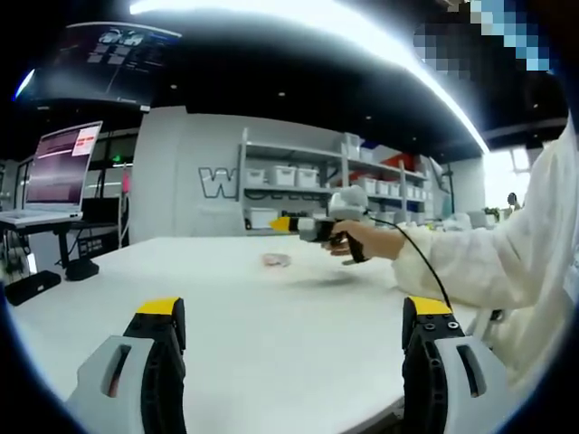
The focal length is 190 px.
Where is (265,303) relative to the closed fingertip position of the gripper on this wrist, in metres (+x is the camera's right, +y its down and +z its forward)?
(-0.039, 0.080, 0.143)

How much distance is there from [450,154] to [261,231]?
528.2cm

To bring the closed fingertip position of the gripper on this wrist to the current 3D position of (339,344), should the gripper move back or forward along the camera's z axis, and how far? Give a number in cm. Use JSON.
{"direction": "forward", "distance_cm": 3.6}

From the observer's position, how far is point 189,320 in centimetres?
18.9

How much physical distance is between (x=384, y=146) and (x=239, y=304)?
4.730 m

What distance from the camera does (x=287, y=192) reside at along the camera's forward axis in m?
3.033

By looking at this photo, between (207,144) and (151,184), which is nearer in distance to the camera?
(151,184)

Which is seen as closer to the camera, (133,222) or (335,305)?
(335,305)

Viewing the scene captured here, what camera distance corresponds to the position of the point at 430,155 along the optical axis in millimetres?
4103

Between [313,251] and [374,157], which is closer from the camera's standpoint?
[313,251]

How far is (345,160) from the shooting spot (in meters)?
2.747

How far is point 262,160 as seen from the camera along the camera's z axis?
2.952 metres

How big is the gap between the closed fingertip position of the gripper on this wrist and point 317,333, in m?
0.106

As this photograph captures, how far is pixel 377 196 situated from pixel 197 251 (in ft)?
9.575

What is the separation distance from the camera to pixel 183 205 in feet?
8.246

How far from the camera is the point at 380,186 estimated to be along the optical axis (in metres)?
2.980

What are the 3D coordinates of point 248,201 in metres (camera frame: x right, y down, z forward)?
(-0.691, -0.251, 2.926)

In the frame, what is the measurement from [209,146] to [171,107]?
3.299 ft

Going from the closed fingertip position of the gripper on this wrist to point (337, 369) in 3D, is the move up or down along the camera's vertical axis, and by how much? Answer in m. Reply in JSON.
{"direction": "down", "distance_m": 0.080}

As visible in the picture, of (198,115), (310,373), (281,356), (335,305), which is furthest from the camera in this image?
(198,115)

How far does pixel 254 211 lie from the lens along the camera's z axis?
2587 mm

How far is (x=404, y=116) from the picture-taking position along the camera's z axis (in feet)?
9.001

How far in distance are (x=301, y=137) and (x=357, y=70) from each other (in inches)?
66.93

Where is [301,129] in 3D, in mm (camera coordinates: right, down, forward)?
(169, -1654, 3360)

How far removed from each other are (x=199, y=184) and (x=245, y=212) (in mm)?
842

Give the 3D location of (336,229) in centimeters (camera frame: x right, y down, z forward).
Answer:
(8.2, 2.2, 34.9)

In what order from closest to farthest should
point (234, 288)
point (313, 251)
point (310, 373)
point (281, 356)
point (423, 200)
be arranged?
point (310, 373)
point (281, 356)
point (234, 288)
point (313, 251)
point (423, 200)
